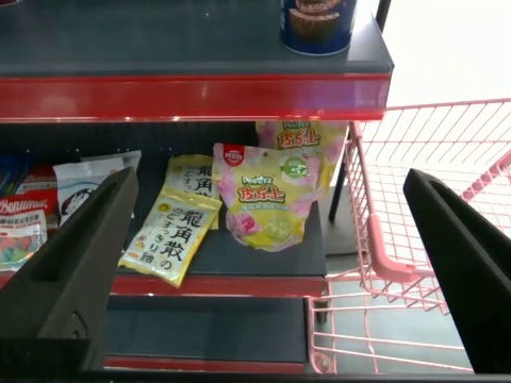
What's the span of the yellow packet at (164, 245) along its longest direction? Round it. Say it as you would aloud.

eighteen centimetres

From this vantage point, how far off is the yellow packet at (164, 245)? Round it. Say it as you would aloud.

sixty-five centimetres

